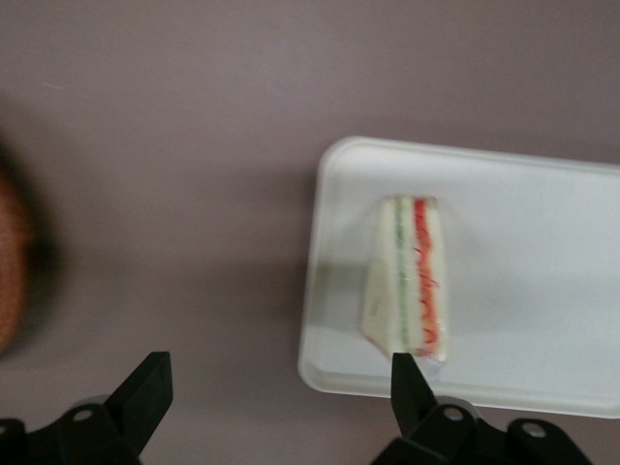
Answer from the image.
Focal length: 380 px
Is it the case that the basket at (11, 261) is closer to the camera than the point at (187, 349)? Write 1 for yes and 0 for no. 1
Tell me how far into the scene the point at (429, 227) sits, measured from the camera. about 33.9 centimeters
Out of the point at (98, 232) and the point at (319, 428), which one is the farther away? the point at (319, 428)
